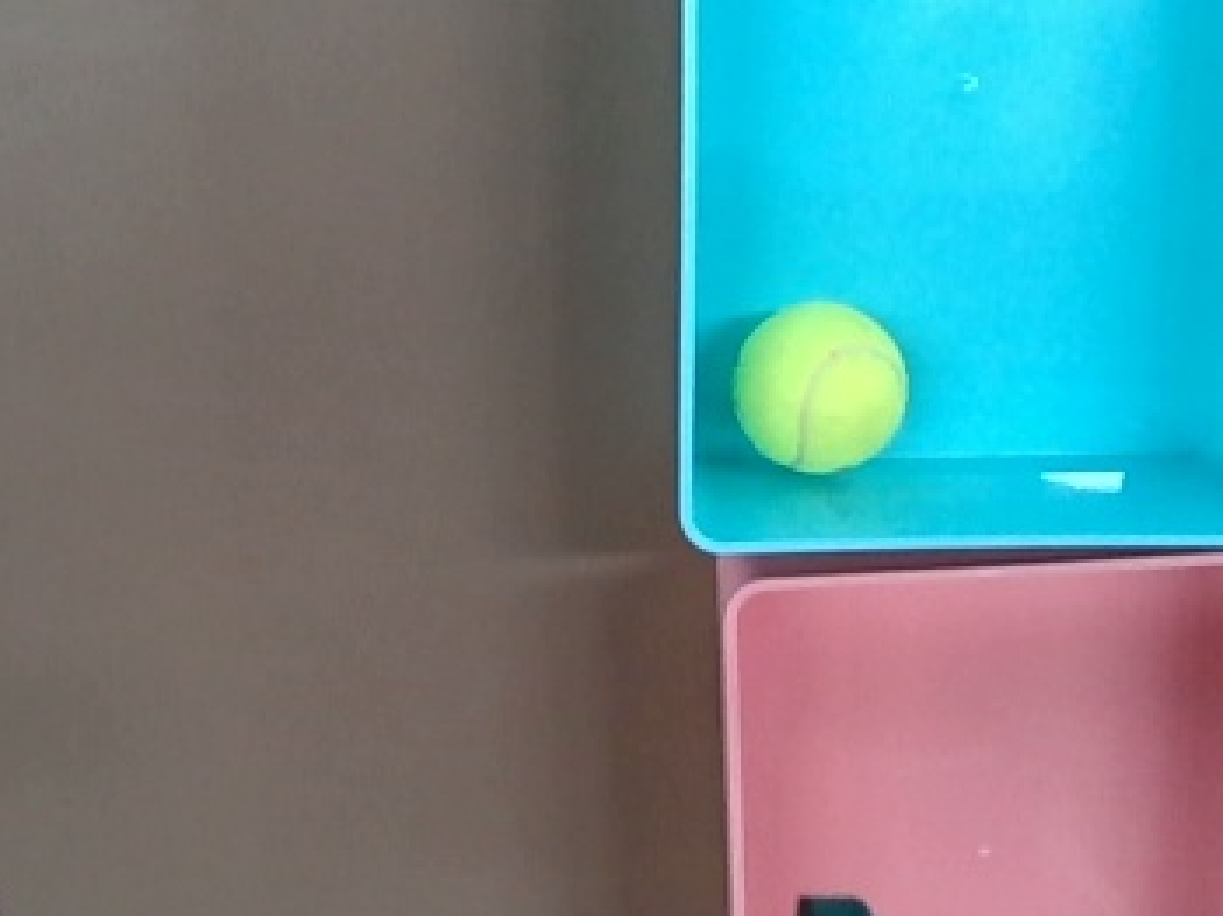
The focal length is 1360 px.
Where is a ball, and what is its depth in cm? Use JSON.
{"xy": [819, 386], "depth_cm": 49.7}
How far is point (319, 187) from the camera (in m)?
0.549
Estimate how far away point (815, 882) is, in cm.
60.3
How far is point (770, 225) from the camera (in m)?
0.548
